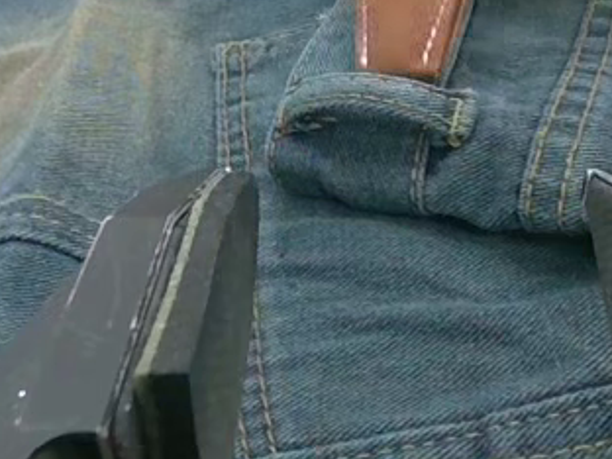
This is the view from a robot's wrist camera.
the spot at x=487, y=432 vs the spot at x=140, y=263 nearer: The spot at x=140, y=263.
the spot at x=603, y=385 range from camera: 15.1 centimeters.
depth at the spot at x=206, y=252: 7.3 centimeters.
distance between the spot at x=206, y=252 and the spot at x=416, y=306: 10.3 centimeters.
